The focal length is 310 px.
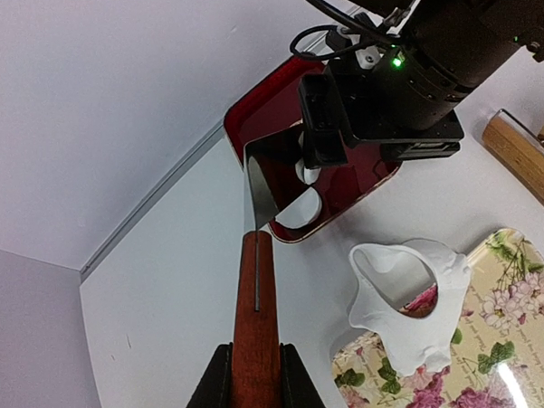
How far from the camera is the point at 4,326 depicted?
0.386 m

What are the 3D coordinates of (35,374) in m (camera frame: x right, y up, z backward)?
(-0.423, -0.314, -0.382)

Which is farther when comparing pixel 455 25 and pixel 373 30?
pixel 373 30

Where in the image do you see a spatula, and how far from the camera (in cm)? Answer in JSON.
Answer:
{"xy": [255, 294], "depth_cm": 10.2}

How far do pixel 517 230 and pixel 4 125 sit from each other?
62.9cm

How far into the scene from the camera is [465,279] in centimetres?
21.9

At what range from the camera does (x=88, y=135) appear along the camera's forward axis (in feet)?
1.336

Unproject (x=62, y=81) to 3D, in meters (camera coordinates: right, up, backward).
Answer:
(-0.281, 0.165, -0.327)

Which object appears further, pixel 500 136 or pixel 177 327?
pixel 177 327

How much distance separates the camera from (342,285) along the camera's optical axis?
296mm

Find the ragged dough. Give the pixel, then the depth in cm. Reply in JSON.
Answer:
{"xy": [403, 294], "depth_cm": 26.0}

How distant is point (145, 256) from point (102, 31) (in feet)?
1.148

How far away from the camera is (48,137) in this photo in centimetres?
37.3

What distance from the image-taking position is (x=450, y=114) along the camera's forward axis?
0.664 ft

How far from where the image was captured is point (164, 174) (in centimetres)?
53.5

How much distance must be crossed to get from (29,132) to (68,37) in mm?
160

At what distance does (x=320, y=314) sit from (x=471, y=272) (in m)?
0.152

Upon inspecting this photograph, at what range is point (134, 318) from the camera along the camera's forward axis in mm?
446

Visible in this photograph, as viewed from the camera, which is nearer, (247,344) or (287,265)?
(247,344)
